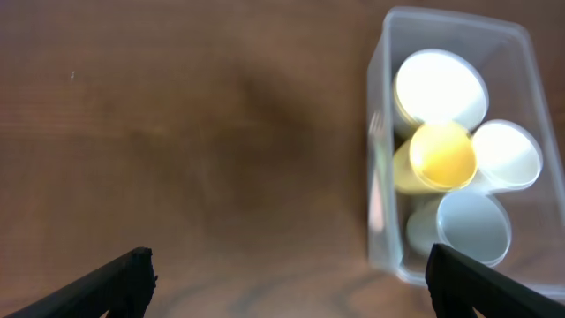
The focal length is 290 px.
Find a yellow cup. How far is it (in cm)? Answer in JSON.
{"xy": [434, 157], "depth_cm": 32.3}
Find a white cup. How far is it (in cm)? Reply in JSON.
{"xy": [462, 221], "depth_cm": 33.2}
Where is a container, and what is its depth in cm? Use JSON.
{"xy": [489, 41], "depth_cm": 37.6}
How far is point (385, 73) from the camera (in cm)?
32.5
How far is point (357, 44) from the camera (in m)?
0.454
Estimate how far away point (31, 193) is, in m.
0.340
